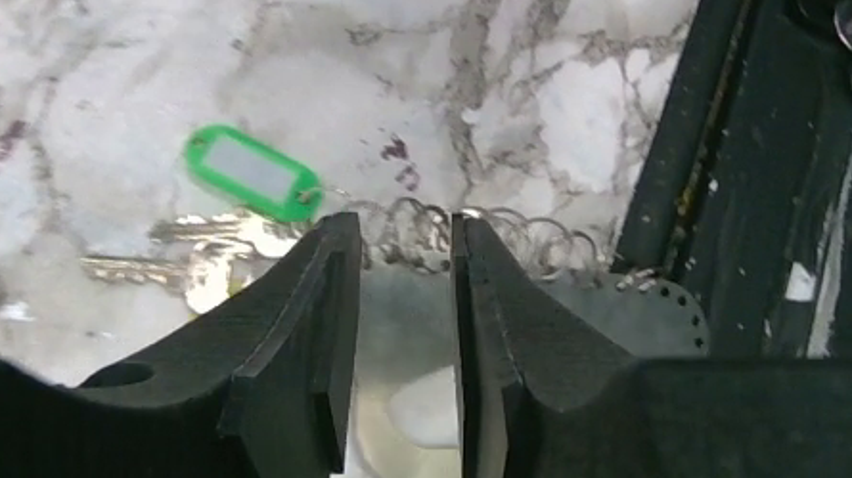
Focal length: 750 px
To head to the green tag, should the keys move down or up in the image?
(A) up
(B) down
=> (A) up
Which horizontal direction should the green tag be moved so that it is in the centre of the image, not off to one side?
(A) right
(B) left
=> (A) right
Is the green tag broader than 10 millimeters?
(A) Yes
(B) No
=> (A) Yes
Choose right or left: which way should the keys move to be centred horizontally in this photo?
(A) left
(B) right
=> (B) right
